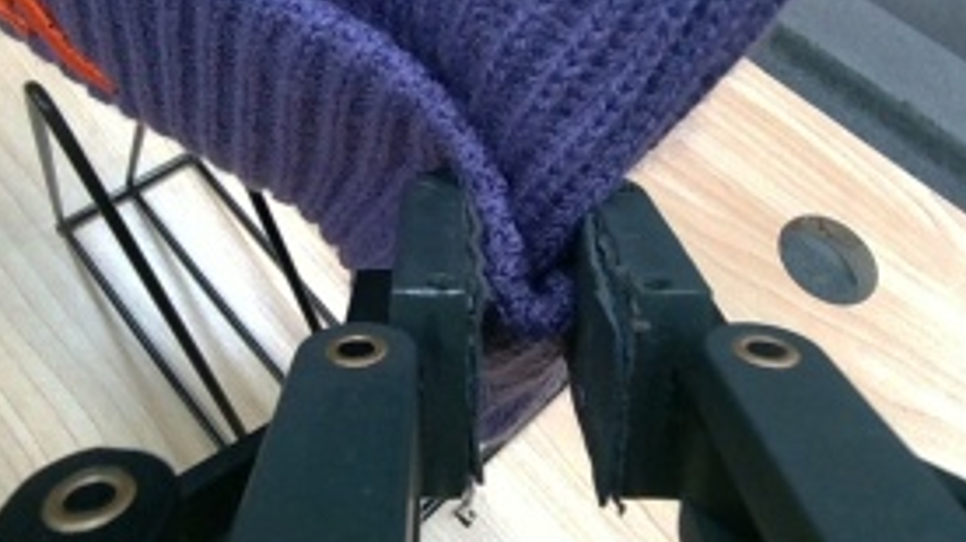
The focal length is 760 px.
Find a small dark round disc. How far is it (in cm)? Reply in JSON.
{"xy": [827, 257], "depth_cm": 37.2}
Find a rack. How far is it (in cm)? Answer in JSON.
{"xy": [152, 250], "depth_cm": 32.6}
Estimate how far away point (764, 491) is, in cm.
5.5
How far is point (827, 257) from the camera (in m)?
0.372
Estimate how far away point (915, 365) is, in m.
0.341
